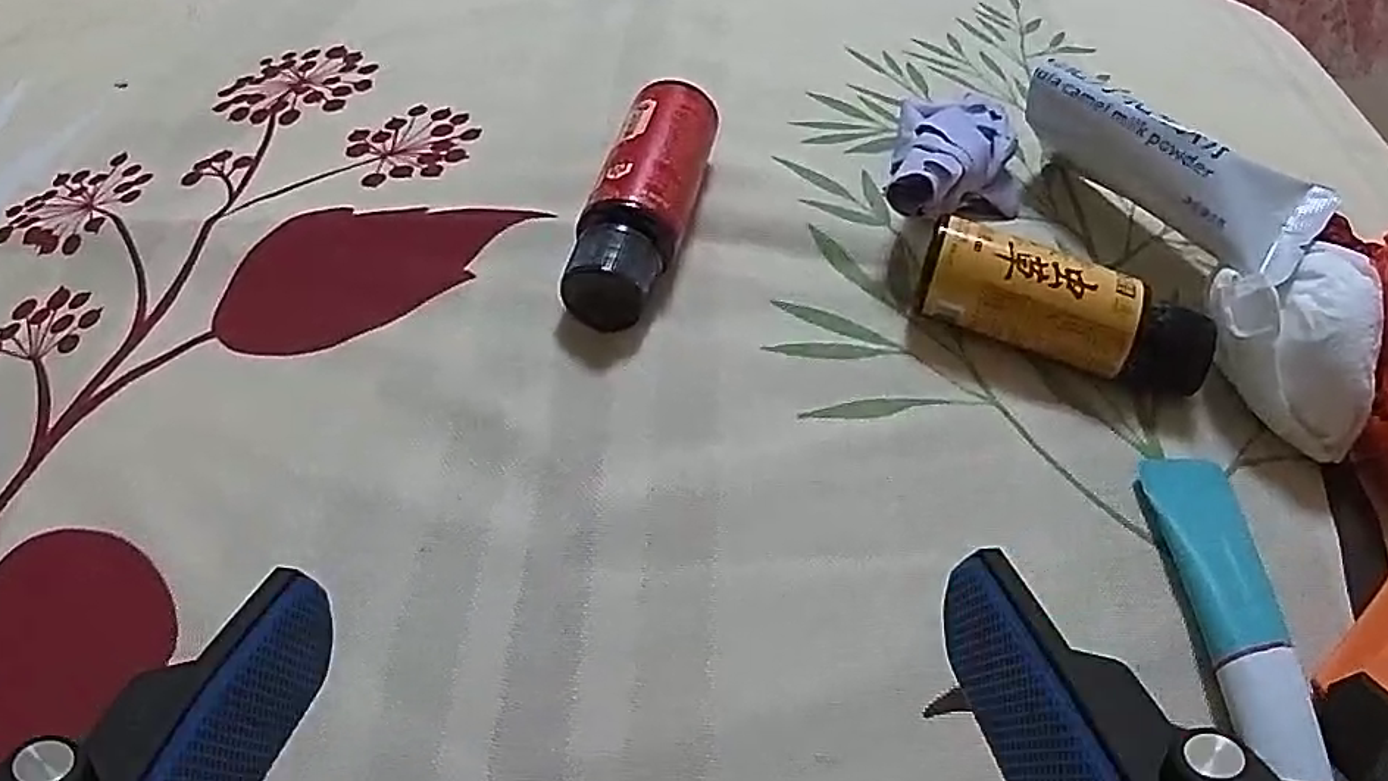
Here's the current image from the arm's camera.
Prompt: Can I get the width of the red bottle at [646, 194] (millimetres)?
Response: 23 mm.

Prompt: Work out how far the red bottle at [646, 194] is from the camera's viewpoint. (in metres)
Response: 0.199 m.

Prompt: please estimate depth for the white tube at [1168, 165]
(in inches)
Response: 7.6 in.

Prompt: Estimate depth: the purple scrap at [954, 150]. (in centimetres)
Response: 21.1 cm.

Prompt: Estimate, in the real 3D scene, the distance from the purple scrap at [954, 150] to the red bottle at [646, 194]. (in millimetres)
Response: 79 mm.

